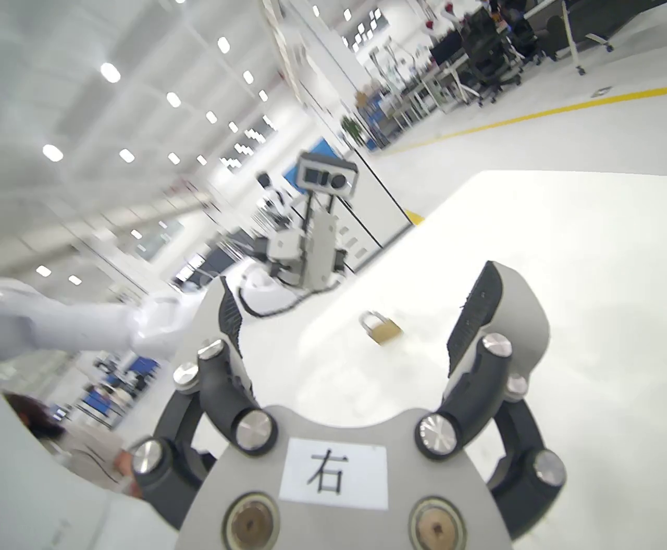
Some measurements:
Weighing the spot at (198, 63) against the spot at (198, 197) for camera distance, the nearer is the spot at (198, 63).
Between the spot at (386, 73) and the spot at (558, 113), the object deeper in the scene is the spot at (386, 73).
The spot at (386, 73) and the spot at (558, 113) are 15.8ft apart.
The straight-line distance between the spot at (86, 193) and the spot at (136, 84) is 7.8ft.
Of the spot at (86, 193) and the spot at (136, 84), the camera is farther from the spot at (86, 193).
